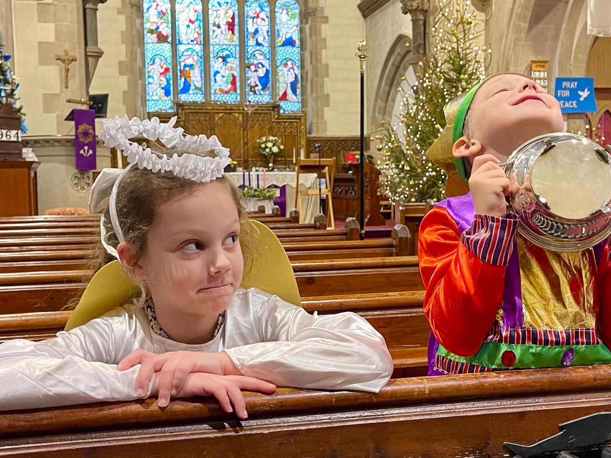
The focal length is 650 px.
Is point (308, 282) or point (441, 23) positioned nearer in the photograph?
point (308, 282)

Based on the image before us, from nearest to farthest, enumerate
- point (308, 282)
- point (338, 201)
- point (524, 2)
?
point (308, 282), point (524, 2), point (338, 201)

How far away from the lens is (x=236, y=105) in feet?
47.4

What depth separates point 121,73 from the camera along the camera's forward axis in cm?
1359

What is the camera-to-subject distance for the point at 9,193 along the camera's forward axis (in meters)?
8.68

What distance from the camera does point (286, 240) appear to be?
424 centimetres

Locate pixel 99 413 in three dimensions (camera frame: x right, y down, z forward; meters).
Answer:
(-0.28, 0.25, 0.89)

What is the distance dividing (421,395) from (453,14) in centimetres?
923

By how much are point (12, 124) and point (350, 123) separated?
25.5 ft

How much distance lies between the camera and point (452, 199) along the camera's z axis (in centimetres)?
141

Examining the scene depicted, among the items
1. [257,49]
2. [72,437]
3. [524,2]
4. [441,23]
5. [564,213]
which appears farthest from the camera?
[257,49]

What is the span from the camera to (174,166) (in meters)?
1.16

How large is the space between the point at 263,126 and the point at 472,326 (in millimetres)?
13454

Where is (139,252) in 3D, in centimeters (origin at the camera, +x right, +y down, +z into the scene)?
(-30, 4, 121)

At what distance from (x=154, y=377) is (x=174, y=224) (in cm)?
30

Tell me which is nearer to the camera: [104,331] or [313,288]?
[104,331]

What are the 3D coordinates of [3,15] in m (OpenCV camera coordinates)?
(-4.96, -3.51, 10.89)

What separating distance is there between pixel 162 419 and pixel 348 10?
48.7 ft

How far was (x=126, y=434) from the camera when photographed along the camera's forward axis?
2.92 ft

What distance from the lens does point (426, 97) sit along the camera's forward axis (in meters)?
7.49

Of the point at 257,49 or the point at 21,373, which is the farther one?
the point at 257,49

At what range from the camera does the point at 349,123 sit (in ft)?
48.3

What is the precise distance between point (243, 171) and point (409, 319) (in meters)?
10.0
